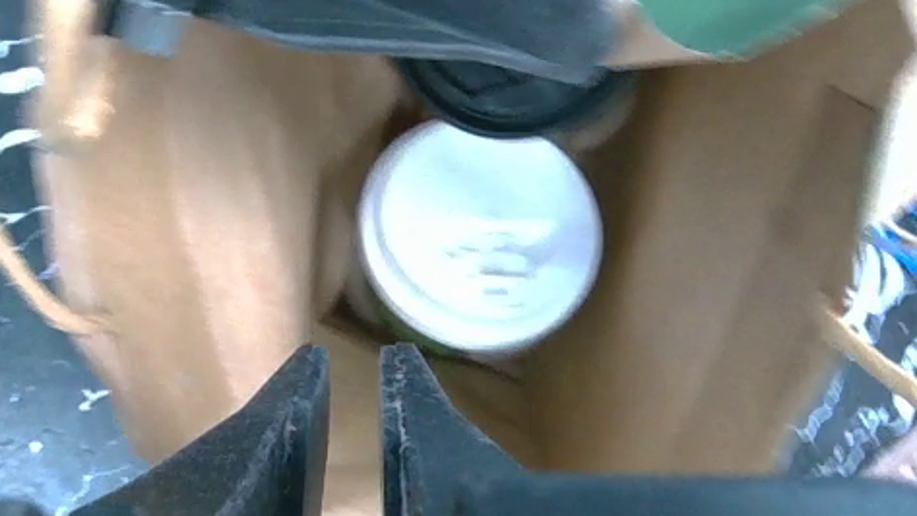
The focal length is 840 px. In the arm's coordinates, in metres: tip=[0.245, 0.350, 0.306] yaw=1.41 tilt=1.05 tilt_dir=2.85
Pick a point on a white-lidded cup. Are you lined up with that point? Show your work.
White-lidded cup: at (479, 222)
Spot straight below the gripper: (246, 384)
Gap right in the picture: about 0.073 m
Gap up in the picture: about 0.054 m
Picture right, in the arm's axes = (cos(yaw), sin(yaw)) = (cos(1.41), sin(1.41)) = (0.160, 0.987)
Picture up, in the arm's axes = (-sin(yaw), cos(yaw)) = (-0.987, 0.160)
Move = gap right * picture right + gap up * picture up = 0.073 * (0.160, 0.987) + 0.054 * (-0.987, 0.160) = (-0.042, 0.081) m
New position = tip + move = (0.245, 0.350) + (-0.042, 0.081) = (0.203, 0.431) m
Length of the move = sqrt((-0.042)^2 + 0.081^2) = 0.091 m
Lined up (within 0.02 m)? 0.091 >= 0.02, so no
